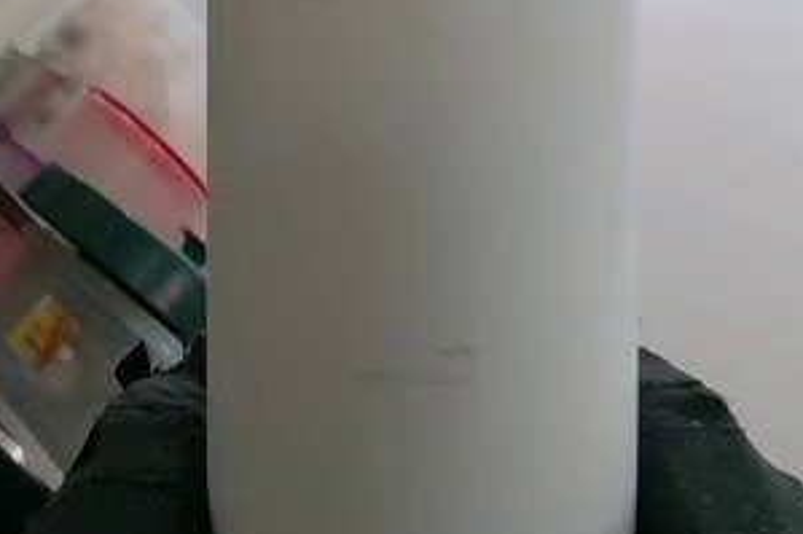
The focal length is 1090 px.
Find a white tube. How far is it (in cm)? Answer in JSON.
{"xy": [425, 334], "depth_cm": 6.1}
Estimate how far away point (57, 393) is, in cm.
88.3
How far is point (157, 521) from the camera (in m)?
0.067
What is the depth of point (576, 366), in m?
0.063
